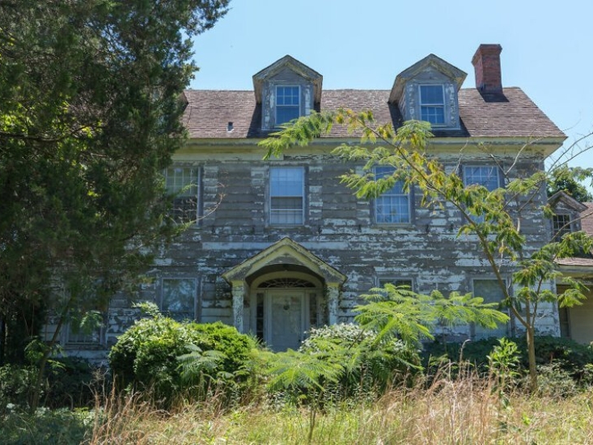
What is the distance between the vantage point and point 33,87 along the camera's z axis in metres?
8.24

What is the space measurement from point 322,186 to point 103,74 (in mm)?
8309

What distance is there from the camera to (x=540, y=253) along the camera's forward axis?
8491mm

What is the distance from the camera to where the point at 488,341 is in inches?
562

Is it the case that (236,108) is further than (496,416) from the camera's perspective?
Yes

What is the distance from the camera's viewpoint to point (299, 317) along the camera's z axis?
16.4 m

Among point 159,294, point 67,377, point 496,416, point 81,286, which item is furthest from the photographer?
point 159,294

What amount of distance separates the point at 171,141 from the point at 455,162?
9156 mm

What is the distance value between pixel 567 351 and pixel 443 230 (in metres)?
4.25

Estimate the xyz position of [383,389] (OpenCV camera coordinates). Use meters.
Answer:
(1.23, 2.38, 8.80)

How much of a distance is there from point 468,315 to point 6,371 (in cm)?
807

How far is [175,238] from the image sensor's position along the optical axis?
1074 cm

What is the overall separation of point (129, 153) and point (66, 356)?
758cm

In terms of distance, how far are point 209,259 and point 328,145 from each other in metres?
4.37

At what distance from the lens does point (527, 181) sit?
9.09 metres

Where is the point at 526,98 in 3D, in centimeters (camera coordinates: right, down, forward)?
(691, -374, 1872)

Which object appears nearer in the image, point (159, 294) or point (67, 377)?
point (67, 377)

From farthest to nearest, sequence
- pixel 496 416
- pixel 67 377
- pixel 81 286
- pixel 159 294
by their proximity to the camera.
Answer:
pixel 159 294 → pixel 67 377 → pixel 81 286 → pixel 496 416

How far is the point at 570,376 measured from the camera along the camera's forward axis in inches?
489

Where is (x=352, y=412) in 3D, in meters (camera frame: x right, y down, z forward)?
(0.59, 2.01, 6.53)

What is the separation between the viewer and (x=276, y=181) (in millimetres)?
16539

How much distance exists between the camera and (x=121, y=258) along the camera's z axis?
9.24 m
